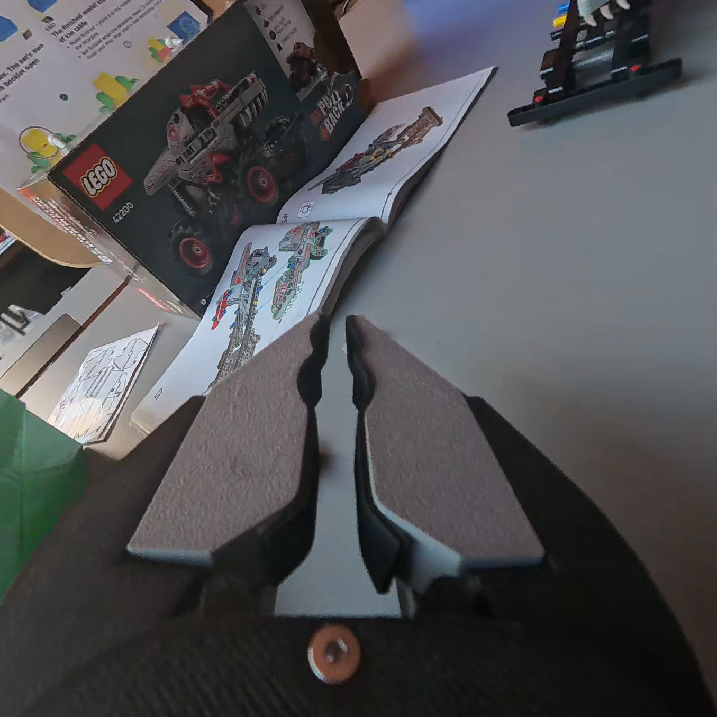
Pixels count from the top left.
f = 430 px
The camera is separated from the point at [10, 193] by 347 mm.
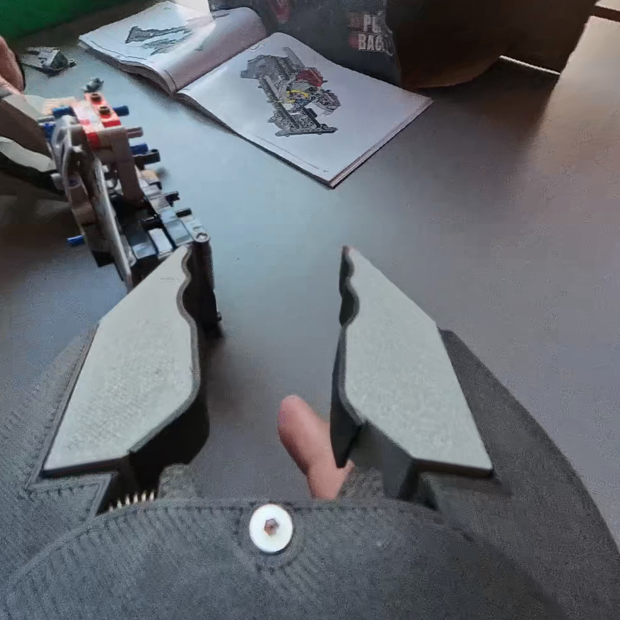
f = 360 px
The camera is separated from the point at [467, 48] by 305 mm.
